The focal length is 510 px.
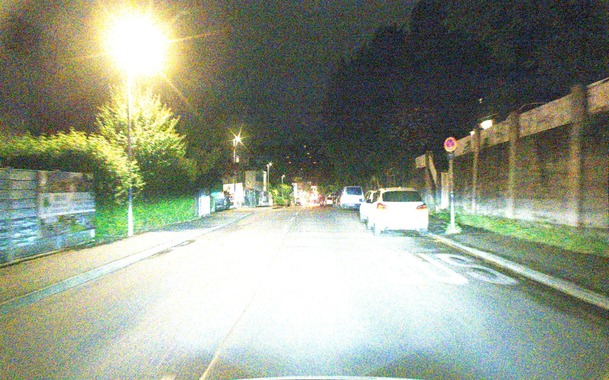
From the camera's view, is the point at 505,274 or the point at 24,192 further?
the point at 24,192

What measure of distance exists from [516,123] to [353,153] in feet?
114

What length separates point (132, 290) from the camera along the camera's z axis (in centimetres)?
808

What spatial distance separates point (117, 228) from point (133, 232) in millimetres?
832

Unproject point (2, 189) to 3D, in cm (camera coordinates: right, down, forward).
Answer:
(-624, 5, 1040)

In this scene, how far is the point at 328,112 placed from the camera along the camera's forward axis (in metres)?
44.3

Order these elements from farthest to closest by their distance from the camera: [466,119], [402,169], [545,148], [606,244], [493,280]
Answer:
[402,169]
[466,119]
[545,148]
[606,244]
[493,280]

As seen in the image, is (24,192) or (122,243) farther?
(122,243)

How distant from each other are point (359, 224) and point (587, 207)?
11188 millimetres

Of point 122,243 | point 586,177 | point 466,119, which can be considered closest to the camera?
point 586,177

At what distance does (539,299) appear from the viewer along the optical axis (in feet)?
23.2

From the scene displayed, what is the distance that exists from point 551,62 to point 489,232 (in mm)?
10037

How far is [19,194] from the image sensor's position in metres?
11.0

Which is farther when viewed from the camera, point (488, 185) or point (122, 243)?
point (488, 185)

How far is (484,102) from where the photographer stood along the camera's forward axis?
100 ft

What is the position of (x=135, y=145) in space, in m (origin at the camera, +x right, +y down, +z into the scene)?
(-6.09, -1.40, 17.97)

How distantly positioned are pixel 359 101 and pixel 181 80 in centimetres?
1797

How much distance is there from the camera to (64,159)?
1464cm

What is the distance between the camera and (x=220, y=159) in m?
32.8

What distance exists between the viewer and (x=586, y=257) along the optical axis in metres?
9.71

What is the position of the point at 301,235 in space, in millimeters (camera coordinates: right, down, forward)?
(-270, 1498, 16548)

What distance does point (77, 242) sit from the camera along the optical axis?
13715mm

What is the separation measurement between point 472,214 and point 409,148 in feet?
51.6
